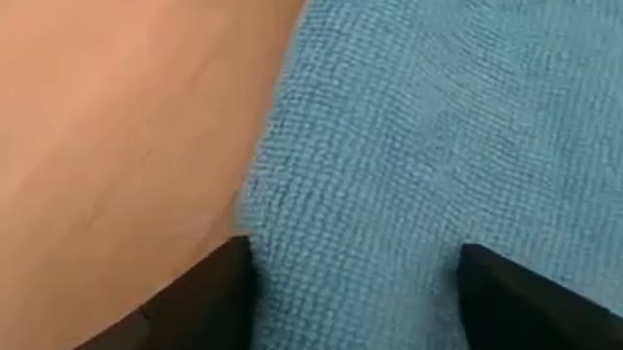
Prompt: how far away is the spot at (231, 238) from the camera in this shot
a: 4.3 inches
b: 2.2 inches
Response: a

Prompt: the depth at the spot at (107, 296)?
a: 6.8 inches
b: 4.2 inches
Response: b

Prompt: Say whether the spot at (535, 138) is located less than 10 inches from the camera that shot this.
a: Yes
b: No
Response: a

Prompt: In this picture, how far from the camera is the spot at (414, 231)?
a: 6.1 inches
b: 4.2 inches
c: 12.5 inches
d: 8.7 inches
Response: b

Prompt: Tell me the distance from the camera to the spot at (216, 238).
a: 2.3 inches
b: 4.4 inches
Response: b

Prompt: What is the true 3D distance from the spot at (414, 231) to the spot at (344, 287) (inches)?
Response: 0.7 inches

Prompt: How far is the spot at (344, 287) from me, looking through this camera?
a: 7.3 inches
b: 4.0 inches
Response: b

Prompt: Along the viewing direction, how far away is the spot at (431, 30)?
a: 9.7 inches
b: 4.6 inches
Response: b

